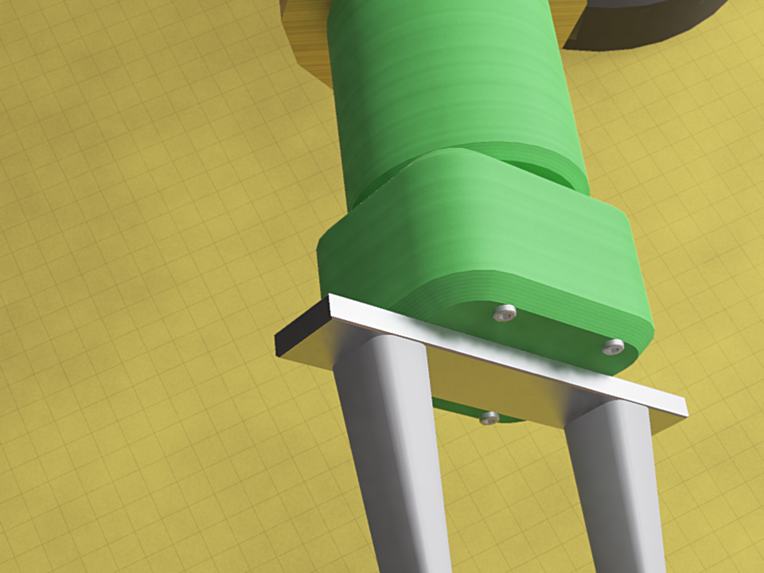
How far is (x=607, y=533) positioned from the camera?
0.314 m

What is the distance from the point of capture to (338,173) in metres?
0.492

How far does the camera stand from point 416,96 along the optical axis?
12.57 inches

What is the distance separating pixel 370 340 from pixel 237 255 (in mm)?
201

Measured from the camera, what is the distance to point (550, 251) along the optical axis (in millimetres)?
300

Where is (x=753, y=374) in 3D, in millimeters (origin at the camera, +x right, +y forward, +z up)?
(126, 463, -30)

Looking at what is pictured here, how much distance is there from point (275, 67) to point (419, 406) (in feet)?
0.851

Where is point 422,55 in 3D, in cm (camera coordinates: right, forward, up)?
(1.0, 32.4, 5.5)

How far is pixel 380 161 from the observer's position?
31.9cm

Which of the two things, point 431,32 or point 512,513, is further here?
point 512,513

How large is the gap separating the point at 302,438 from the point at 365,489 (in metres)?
0.173

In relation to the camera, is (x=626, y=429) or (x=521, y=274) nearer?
(x=521, y=274)

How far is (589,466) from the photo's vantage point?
0.323 meters

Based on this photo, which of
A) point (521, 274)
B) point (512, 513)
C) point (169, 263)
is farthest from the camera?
point (169, 263)

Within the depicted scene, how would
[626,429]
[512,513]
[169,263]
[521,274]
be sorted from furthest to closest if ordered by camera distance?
[169,263] > [512,513] > [626,429] > [521,274]

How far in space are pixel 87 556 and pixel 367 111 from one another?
0.186m

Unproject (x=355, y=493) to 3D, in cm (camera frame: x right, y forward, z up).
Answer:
(-0.9, 44.2, -6.7)

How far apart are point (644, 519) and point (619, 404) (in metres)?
0.028

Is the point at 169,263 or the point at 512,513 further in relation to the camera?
the point at 169,263

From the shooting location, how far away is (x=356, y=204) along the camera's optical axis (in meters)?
0.326

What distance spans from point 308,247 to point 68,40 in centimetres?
12.6

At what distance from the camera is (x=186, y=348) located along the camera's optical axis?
1.515 feet

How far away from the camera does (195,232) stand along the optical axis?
1.576 feet
